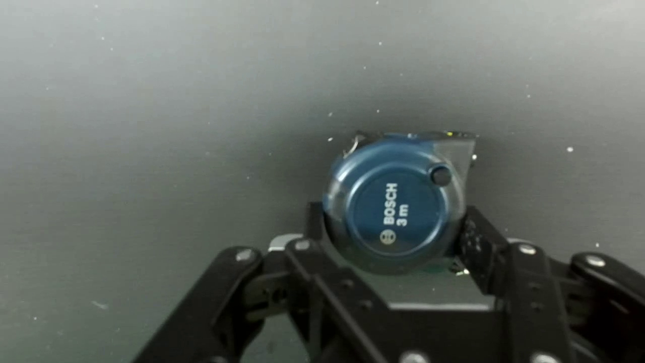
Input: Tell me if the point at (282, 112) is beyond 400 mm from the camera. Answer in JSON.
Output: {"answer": false}
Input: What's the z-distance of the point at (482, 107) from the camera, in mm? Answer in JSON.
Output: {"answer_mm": 184}
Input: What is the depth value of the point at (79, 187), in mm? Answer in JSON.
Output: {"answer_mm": 219}
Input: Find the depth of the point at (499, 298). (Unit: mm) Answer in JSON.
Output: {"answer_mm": 121}
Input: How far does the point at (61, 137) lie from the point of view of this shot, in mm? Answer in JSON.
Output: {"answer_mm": 209}
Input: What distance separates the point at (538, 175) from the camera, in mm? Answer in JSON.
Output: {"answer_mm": 193}
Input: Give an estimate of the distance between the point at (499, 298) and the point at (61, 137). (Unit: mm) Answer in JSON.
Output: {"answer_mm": 232}
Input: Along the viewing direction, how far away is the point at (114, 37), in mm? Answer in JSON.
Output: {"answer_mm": 188}
